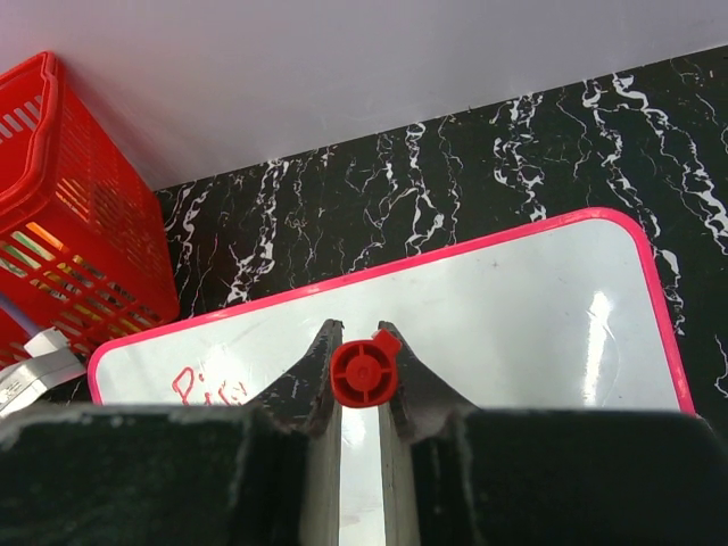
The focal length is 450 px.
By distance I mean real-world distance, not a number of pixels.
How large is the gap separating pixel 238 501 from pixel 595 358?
228 mm

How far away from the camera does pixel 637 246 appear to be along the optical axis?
21.8 cm

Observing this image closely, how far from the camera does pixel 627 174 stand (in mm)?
455

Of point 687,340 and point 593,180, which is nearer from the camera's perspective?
point 687,340

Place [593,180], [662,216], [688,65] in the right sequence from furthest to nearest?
[688,65] → [593,180] → [662,216]

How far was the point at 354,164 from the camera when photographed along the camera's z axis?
607 mm

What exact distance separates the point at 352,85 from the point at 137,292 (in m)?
0.362

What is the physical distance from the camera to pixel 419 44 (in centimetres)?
52.3

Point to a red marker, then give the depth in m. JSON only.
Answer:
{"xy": [364, 374], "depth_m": 0.094}

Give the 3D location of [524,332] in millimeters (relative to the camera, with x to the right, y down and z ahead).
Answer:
(82, 29, 234)

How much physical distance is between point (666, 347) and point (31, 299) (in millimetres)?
521

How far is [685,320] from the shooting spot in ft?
1.180

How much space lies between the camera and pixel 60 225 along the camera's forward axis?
1.280 feet

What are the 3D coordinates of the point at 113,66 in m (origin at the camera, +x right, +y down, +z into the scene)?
(-0.320, -0.265, 0.552)

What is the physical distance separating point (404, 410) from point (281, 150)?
63.8 centimetres

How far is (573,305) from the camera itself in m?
0.226

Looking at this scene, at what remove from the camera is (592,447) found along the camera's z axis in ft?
0.106

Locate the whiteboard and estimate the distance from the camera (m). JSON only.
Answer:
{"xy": [524, 306], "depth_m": 0.233}

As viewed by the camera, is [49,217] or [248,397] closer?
[248,397]
